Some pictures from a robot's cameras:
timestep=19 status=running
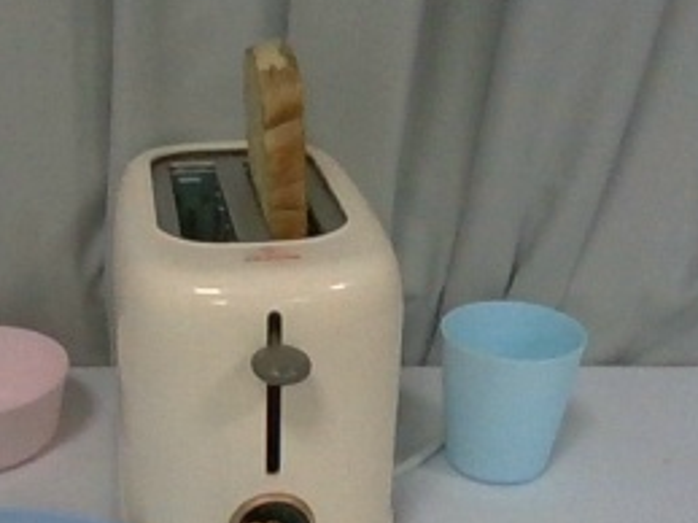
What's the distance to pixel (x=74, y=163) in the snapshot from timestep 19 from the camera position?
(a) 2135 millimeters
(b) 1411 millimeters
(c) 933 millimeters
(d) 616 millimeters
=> d
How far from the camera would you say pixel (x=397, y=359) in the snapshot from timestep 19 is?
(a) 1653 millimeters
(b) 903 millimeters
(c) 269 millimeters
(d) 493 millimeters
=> d
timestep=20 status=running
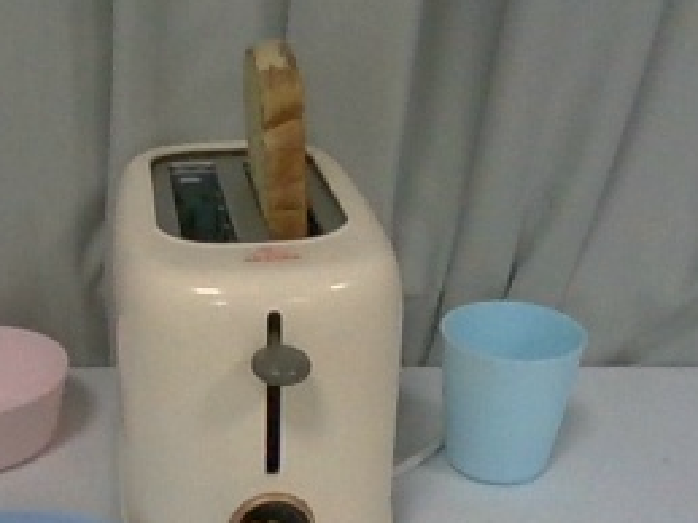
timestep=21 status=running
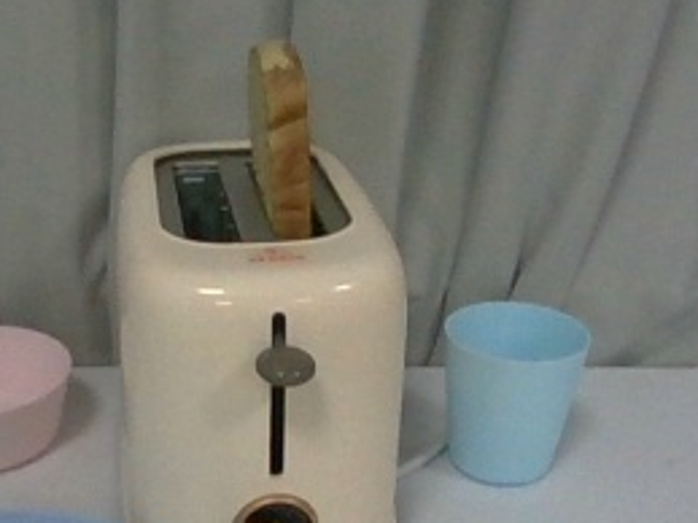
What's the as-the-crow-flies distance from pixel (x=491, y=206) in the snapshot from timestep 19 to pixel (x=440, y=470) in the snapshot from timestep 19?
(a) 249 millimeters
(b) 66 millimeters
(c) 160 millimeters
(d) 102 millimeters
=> c
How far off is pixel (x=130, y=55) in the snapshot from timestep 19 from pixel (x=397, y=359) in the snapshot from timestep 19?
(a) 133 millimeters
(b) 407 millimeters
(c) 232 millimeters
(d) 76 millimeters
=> c
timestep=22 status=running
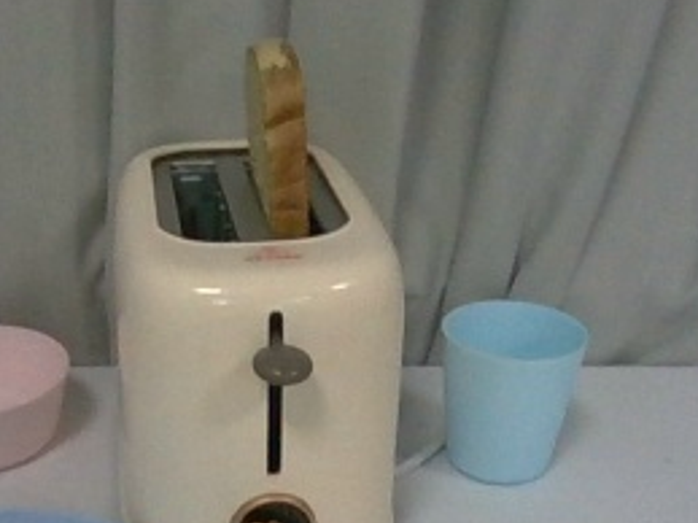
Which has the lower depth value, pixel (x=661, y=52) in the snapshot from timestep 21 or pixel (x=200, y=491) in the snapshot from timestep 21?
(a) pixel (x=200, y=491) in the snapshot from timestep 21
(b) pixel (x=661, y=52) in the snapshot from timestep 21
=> a
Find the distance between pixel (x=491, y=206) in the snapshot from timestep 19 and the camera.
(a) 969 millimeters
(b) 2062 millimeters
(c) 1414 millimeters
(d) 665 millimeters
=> d
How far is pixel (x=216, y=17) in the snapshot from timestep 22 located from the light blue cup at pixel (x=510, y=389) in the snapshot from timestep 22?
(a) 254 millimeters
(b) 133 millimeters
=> a
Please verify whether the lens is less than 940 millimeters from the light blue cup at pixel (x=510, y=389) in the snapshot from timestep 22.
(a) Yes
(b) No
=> a
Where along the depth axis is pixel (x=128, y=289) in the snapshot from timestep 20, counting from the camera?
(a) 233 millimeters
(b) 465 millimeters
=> b
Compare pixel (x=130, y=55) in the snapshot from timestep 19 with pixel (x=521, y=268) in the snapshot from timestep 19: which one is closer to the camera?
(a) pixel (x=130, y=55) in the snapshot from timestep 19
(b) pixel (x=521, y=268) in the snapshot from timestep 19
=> a
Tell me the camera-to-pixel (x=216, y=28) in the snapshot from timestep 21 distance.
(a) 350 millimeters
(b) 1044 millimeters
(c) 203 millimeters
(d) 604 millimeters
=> d
